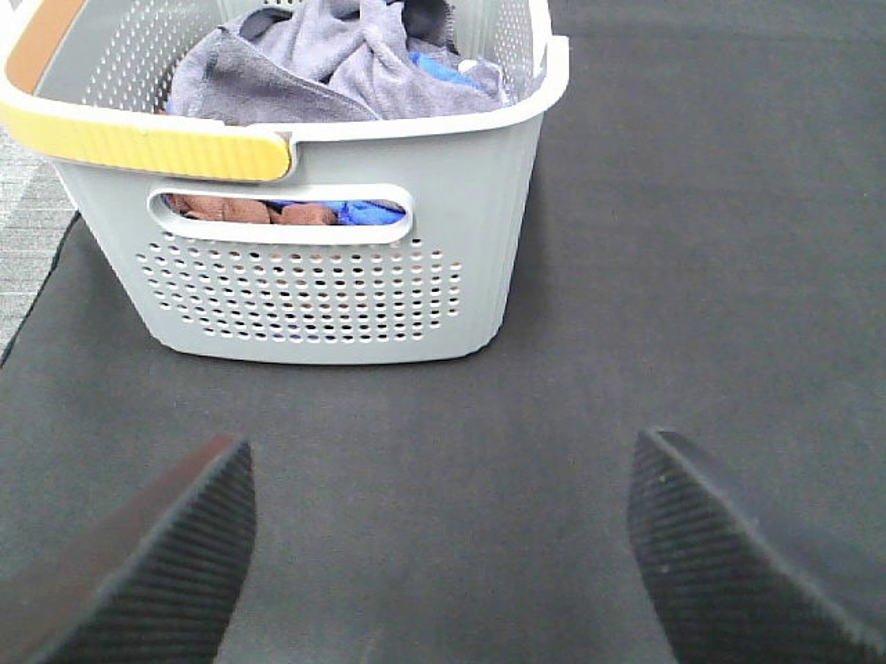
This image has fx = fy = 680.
The TCP reaches the grey-lavender towel at (x=326, y=62) after a tool-frame translation of 7.6 centimeters to the left, 5.8 centimeters up and 42.3 centimeters forward.
The TCP reaches the yellow handle strip at (x=154, y=145) after a tool-frame translation of 11.3 centimeters to the left, 3.3 centimeters up and 18.2 centimeters forward.
Relative to the camera, the grey perforated basket at (x=334, y=291) sits at a depth of 36.1 centimeters.
To bring the tool in line with the brown cloth at (x=223, y=210), nudge it left.
Ignoring sideways offset, the bright blue cloth at (x=348, y=210) is ahead of the fingertips along the gripper's pointing direction by 32.3 centimeters.
